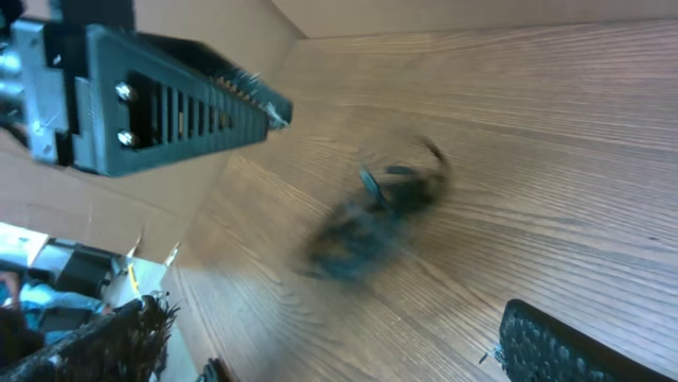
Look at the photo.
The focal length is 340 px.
<question>closer to camera: the spot at pixel <64, 277> or the spot at pixel <222, 148>?</question>
<answer>the spot at pixel <222, 148></answer>
<question>Which is farther from the spot the photo was taken from, the spot at pixel <539, 209> or the spot at pixel <342, 143>?</question>
<answer>the spot at pixel <342, 143></answer>
<question>Distance of the spot at pixel <204, 246> from the lens?</question>
<answer>87.6 cm</answer>
